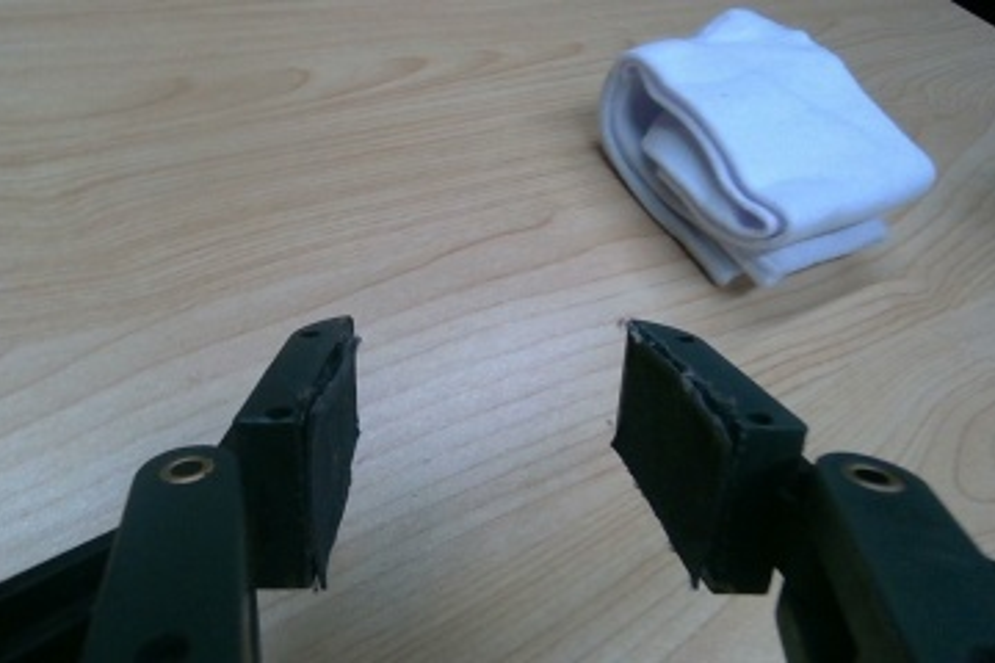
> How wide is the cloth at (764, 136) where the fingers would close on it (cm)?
Approximately 9.5 centimeters.
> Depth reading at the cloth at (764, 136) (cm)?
The depth is 18.8 centimeters.
